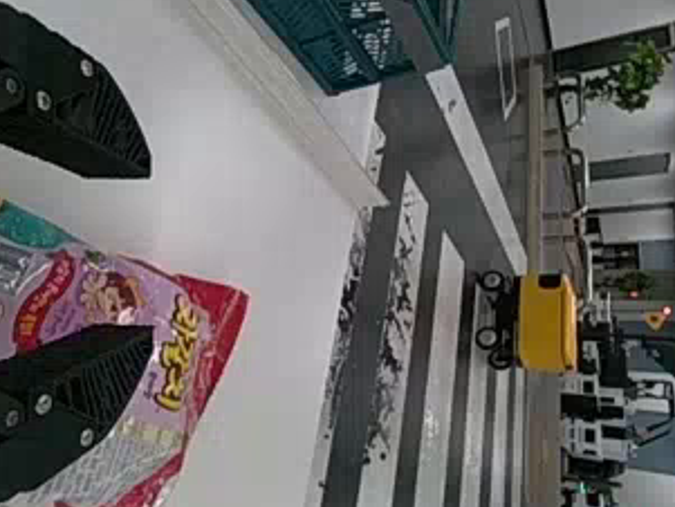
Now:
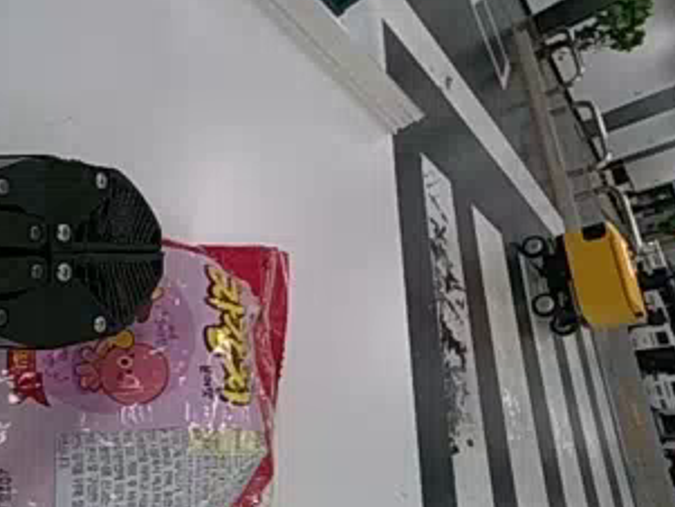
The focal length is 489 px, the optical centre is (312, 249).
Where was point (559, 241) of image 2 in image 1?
[516, 281]
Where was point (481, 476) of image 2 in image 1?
[385, 488]
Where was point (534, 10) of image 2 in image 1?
[555, 46]
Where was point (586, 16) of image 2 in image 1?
[600, 66]
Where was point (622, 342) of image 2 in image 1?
[551, 383]
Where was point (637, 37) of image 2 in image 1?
[642, 100]
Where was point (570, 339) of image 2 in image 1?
[503, 375]
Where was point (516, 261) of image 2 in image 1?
[472, 290]
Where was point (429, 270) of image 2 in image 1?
[385, 286]
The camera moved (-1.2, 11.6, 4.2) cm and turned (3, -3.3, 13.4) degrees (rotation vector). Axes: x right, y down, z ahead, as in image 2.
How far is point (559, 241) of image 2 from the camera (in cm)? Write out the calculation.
Same point in image 1: (516, 281)
Lens distortion: small
Corrected for the turn = (516, 281) rotated by (-3, 3.3, -13.4) degrees = (555, 255)
Disparity in y = 255 − 241 = 14 px
Pixels from centre = 255 − 249 = 6 px
Depth = (focal length × move down − pixels from centre × move ahead) / disparity = (489 × 11.6 − 6 × 4.2) / 14 = (5672.4 − 25.2) / 14 = 5647.2 / 14 = 403.4 cm
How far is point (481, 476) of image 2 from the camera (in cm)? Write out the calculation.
Same point in image 1: (385, 488)
Lens distortion: small
Corrected for the turn = (385, 488) rotated by (-3, 3.3, -13.4) degrees = (475, 496)
Disparity in y = 496 − 476 = 20 px
Pixels from centre = 496 − 249 = 247 px
Depth = (focal length × move down − pixels from centre × move ahead) / disparity = (489 × 11.6 − 247 × 4.2) / 20 = (5672.4 − 1037.4) / 20 = 4635 / 20 = 231.8 cm
